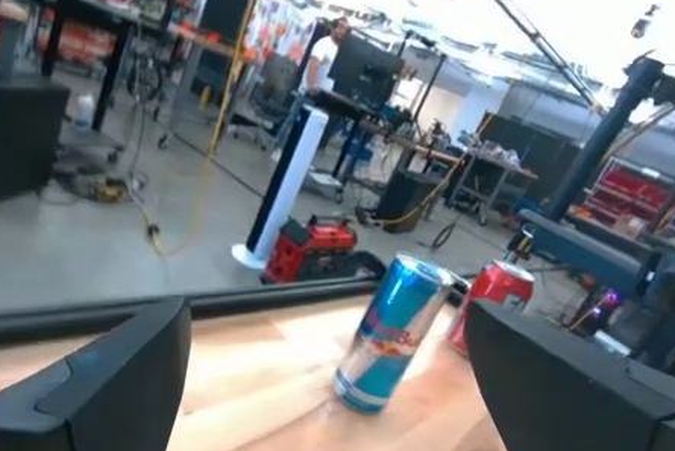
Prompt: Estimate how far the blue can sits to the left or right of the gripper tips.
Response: 8.5 centimetres to the right

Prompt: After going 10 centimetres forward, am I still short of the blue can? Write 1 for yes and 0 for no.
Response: 1

